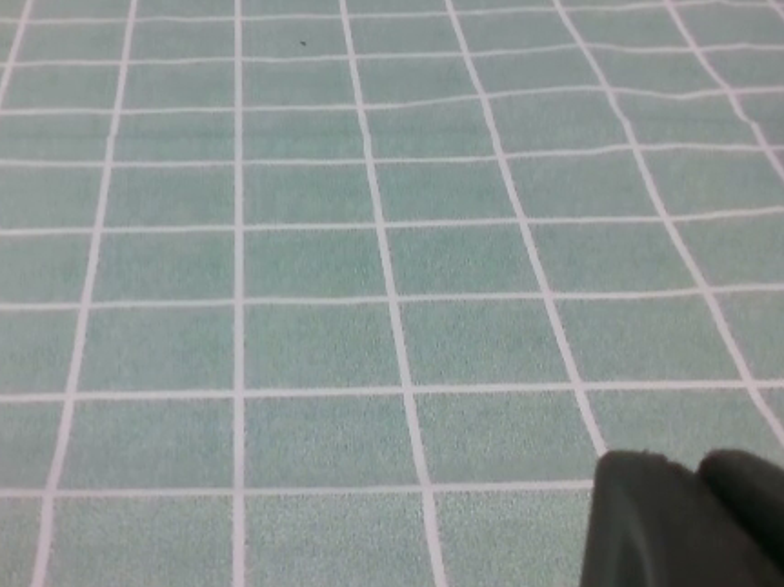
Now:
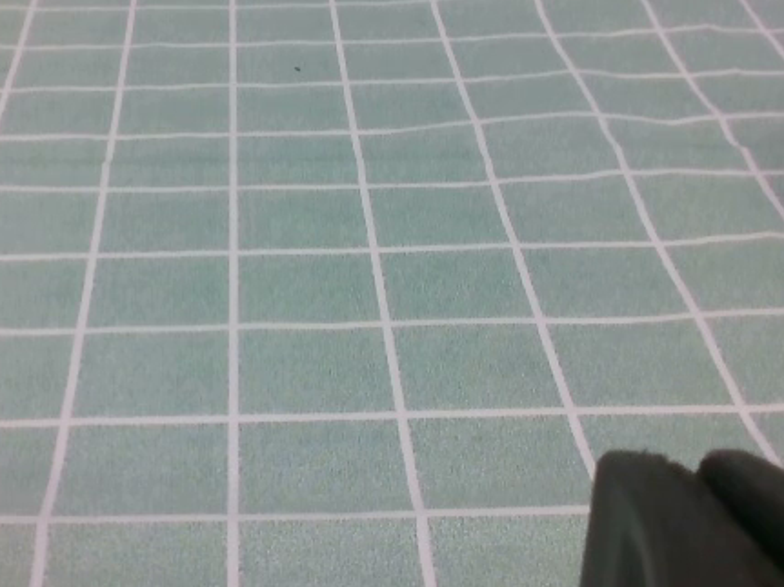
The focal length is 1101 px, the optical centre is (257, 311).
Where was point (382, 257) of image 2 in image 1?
[389, 232]
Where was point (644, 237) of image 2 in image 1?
[653, 212]
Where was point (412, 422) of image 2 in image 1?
[417, 397]
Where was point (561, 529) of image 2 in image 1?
[567, 504]
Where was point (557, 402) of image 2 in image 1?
[564, 377]
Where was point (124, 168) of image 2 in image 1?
[129, 142]
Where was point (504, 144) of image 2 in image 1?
[512, 118]
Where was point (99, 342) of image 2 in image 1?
[104, 317]
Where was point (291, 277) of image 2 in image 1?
[297, 252]
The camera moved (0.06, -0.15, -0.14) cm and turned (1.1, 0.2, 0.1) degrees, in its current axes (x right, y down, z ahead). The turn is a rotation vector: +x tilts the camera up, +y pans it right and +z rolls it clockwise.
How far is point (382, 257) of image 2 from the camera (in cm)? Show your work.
In image 1: (389, 232)
Lens distortion: small
Without the rotation = (389, 232) rotated by (-1.1, -0.2, -0.1) degrees = (385, 253)
Disparity in y = 253 − 257 = -4 px, too small to triangulate
Estimated depth ≈ 37.8 cm
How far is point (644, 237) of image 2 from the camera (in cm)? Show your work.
In image 1: (653, 212)
Lens distortion: small
Without the rotation = (653, 212) rotated by (-1.1, -0.2, -0.1) degrees = (648, 233)
Disparity in x = 648 − 644 = 4 px, too small to triangulate
Estimated depth ≈ 38.3 cm
